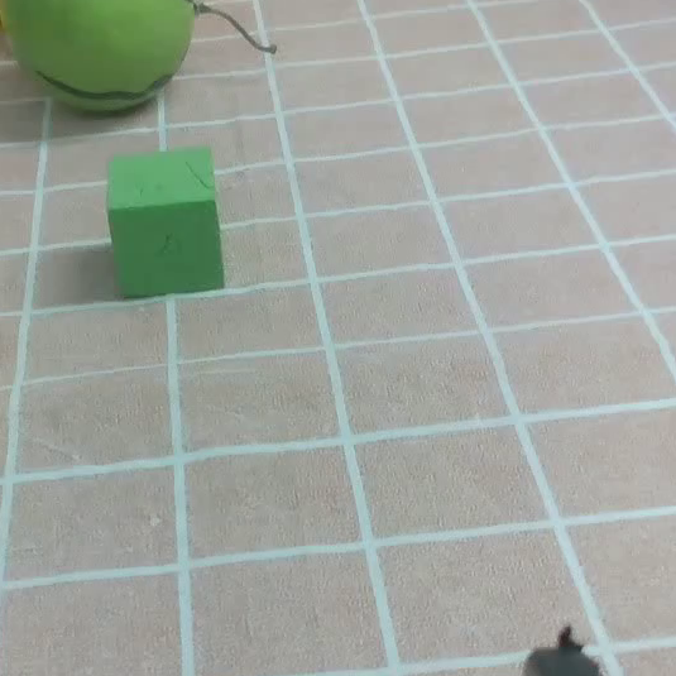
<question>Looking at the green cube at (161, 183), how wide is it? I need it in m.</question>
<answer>0.035 m.</answer>
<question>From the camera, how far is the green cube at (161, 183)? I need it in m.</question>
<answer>0.375 m.</answer>
